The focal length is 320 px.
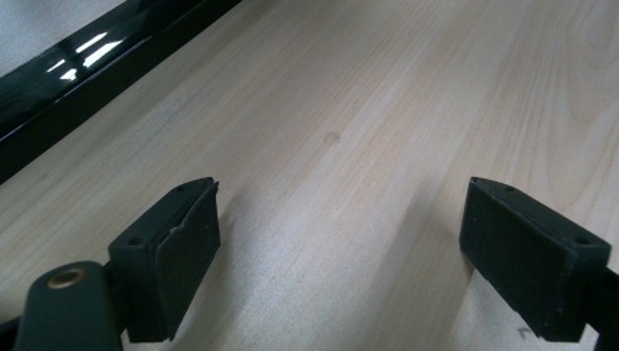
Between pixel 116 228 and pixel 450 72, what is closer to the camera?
pixel 116 228

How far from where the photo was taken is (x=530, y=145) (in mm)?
122

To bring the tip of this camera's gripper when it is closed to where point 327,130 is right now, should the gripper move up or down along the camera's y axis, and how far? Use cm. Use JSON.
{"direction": "up", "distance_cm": 2.5}

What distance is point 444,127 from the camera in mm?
126

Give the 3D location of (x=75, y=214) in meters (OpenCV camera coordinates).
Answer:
(-0.079, 0.013, 0.106)

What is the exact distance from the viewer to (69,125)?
12.0 cm

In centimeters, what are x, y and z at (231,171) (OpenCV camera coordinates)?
(-2.8, -0.1, 11.5)

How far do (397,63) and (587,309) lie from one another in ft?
0.37

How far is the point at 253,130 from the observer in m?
0.12

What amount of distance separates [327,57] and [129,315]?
0.12m

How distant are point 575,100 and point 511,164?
0.05 meters

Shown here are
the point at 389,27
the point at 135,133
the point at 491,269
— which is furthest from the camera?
the point at 389,27

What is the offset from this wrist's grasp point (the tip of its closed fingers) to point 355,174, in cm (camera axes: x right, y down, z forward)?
(0.7, -0.8, 0.2)

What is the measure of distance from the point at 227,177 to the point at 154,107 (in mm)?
46

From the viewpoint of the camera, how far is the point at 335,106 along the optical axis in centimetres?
13.0

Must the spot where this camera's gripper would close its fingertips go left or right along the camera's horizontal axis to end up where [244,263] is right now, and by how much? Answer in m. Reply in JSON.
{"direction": "left", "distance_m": 0.030}

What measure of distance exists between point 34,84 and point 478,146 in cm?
16.8

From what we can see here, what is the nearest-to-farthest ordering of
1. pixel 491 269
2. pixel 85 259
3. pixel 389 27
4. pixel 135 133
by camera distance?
pixel 491 269, pixel 85 259, pixel 135 133, pixel 389 27

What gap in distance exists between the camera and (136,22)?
134 mm

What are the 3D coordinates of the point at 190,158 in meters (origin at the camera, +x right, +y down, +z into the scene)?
(-0.044, -0.006, 0.117)

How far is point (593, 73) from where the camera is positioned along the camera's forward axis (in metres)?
0.14

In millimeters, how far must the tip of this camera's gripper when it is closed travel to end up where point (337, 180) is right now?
6

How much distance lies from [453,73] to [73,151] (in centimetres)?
15.8

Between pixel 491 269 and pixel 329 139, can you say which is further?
pixel 329 139

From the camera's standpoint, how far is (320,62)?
142 mm

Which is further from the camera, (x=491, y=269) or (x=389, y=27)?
(x=389, y=27)

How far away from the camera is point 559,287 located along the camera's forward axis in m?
0.06
